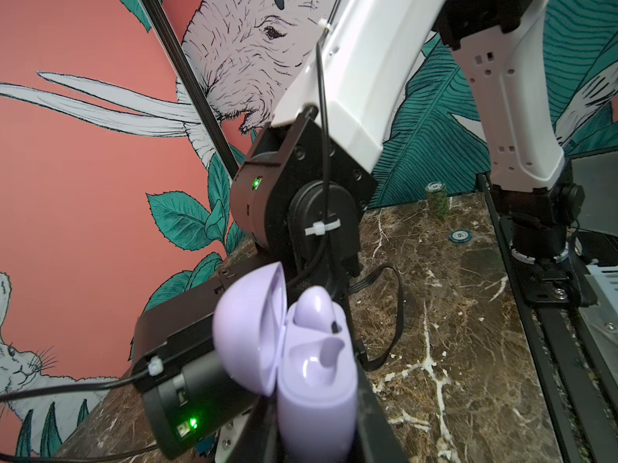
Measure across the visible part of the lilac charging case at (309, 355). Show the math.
Real span ≈ 2.8 cm
Edges: (259, 394), (346, 327)
Apparent span = √((346 - 259)² + (394 - 327)²) = 110 px
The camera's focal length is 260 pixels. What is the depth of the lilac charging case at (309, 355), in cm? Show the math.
Distance from the camera = focal length · real span / apparent span = 260 · 2.8 / 110 = 6.6 cm
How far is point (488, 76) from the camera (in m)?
0.252
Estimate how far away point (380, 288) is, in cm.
48.0
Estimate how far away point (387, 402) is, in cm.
32.2
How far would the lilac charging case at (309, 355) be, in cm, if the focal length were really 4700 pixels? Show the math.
Distance from the camera = focal length · real span / apparent span = 4700 · 2.8 / 110 = 119.6 cm
